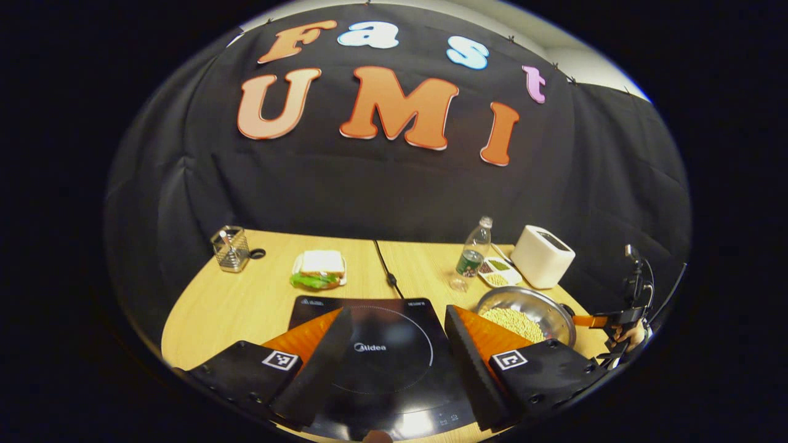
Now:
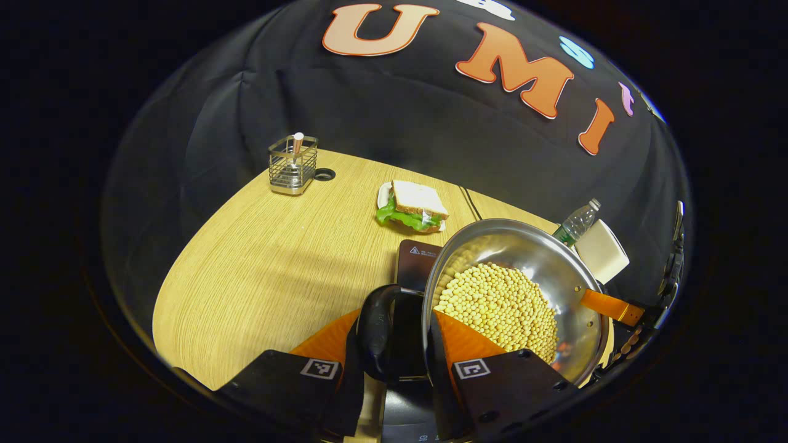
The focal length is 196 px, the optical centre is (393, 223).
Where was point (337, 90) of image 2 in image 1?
[256, 175]
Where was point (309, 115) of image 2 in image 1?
[245, 198]
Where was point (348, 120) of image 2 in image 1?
[269, 200]
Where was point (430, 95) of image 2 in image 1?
[328, 165]
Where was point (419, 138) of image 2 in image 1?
[331, 206]
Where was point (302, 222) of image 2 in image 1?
[244, 293]
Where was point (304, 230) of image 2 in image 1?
[246, 300]
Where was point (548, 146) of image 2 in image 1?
[453, 177]
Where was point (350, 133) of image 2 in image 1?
[274, 212]
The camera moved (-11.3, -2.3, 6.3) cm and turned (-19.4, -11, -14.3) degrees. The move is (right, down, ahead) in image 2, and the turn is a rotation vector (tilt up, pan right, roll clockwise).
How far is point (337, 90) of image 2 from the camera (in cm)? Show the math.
Same point in image 1: (256, 175)
Lens distortion: too large to triangulate
Estimated depth: about 39.0 cm
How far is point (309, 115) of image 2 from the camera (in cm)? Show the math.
Same point in image 1: (245, 198)
Lens distortion: too large to triangulate
Estimated depth: about 44.9 cm
